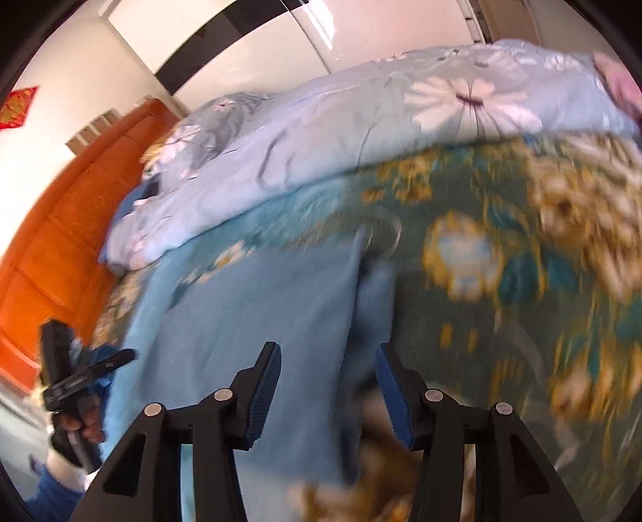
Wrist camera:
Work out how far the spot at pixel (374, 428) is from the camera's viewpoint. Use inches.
5.8 in.

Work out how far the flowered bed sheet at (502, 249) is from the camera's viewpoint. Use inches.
6.6 in.

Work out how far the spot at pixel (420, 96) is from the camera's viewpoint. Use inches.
10.5 in.

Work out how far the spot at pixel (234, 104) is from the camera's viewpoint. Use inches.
38.8 in.

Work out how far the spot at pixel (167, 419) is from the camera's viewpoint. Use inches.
2.5 in.

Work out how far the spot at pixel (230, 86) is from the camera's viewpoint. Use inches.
46.3 in.

